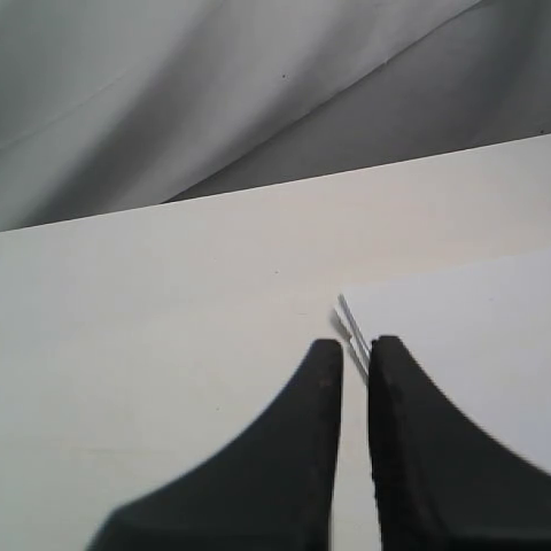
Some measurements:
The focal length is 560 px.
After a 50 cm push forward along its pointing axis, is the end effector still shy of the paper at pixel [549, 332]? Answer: No
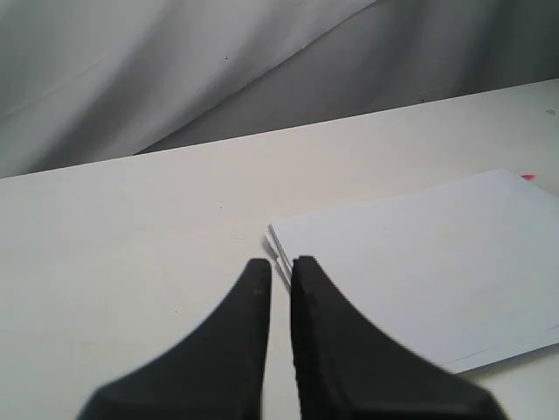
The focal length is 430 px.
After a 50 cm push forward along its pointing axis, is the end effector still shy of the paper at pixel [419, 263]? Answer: No
